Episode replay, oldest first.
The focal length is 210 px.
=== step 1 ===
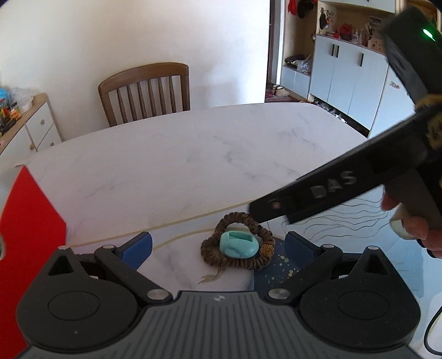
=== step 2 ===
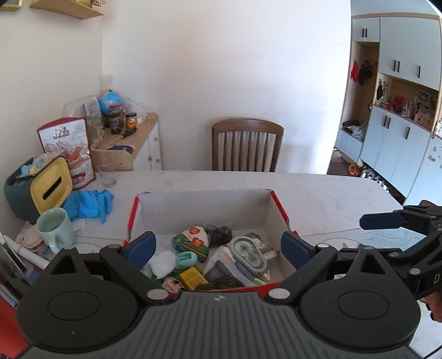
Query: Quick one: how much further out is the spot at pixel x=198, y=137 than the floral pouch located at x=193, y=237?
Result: Something like 90.8 cm.
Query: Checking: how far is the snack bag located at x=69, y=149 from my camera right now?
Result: The camera is 50.2 cm from the snack bag located at x=69, y=149.
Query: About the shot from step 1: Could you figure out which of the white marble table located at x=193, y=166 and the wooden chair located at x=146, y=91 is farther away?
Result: Looks like the wooden chair.
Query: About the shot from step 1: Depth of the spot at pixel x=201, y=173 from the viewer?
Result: It's about 30.0 cm away.
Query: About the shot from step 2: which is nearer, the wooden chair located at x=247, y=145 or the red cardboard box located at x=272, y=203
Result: The red cardboard box is nearer the lens.
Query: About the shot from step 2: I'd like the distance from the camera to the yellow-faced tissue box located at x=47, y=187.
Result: Roughly 40.1 cm from the viewpoint.
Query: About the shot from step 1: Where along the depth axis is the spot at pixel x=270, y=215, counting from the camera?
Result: Estimated at 13.2 cm.
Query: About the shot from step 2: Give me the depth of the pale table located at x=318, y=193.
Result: Around 61.5 cm.
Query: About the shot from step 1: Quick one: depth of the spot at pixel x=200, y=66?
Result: Roughly 100.0 cm.
